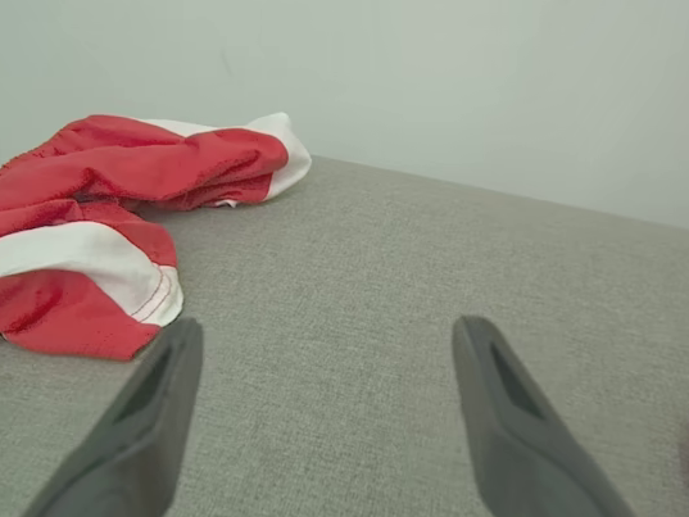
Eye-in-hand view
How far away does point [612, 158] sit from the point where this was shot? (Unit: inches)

24 inches

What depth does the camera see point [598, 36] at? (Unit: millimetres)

584 millimetres

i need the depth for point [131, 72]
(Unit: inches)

28 inches

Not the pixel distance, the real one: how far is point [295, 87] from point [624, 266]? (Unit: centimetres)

41 centimetres

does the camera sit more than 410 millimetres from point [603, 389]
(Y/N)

N

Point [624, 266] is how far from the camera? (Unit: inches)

15 inches

